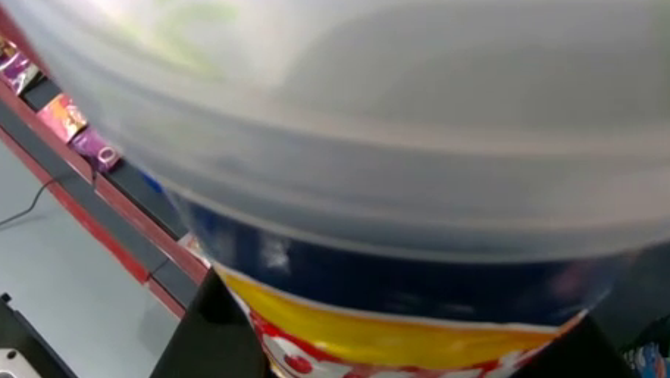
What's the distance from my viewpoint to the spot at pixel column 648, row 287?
0.29 m
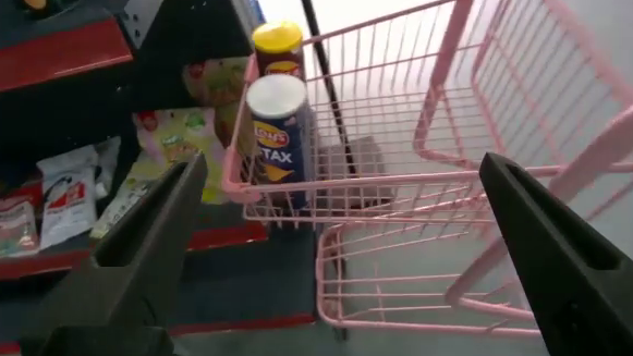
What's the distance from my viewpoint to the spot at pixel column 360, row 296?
1.01 m
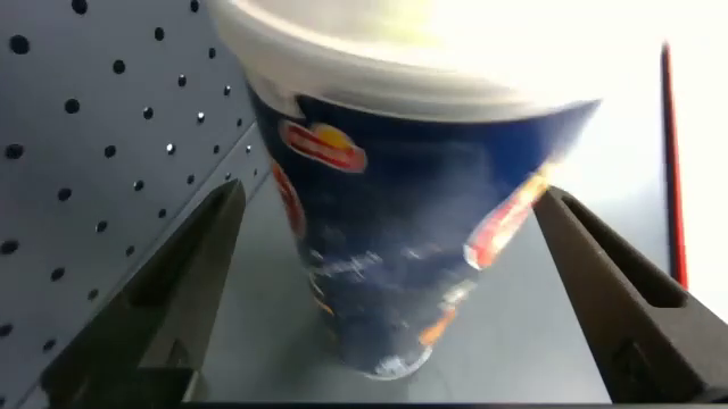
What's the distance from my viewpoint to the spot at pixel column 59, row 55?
0.13 m
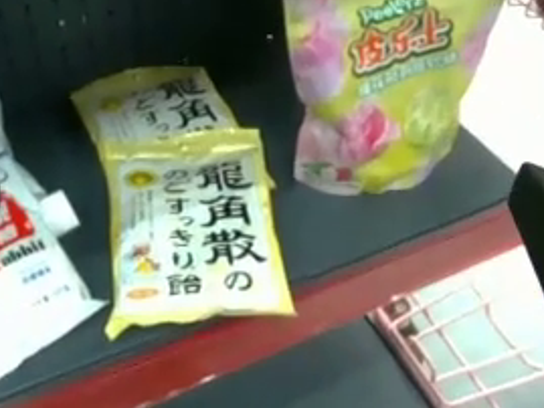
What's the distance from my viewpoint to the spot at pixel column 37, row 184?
0.52 m
